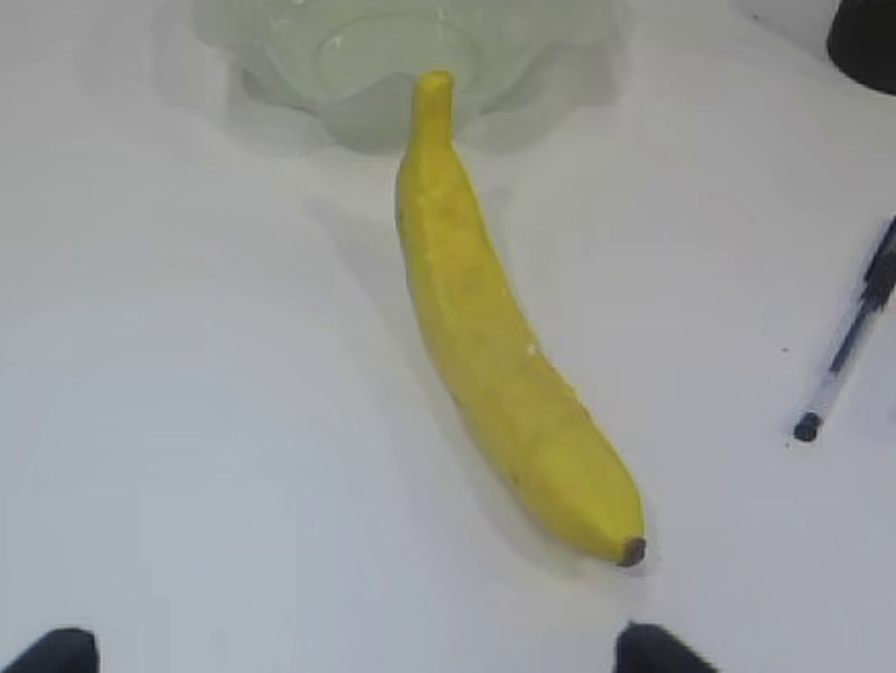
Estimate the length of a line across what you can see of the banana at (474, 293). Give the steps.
Actual span ≈ 18.2 cm
Endpoints: (407, 145), (595, 557)
Apparent span = √((595 − 407)² + (557 − 145)²) = 453 px
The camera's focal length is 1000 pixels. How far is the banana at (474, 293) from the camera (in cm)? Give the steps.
Depth = focal length × actual span ÷ apparent span = 1000 × 18.2 ÷ 453 = 40.2 cm
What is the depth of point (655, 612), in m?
0.366
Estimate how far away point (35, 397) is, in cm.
43.1
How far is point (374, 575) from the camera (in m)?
0.377
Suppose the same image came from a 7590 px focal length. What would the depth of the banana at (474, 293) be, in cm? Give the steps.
Depth = focal length × actual span ÷ apparent span = 7590 × 18.2 ÷ 453 = 304.9 cm
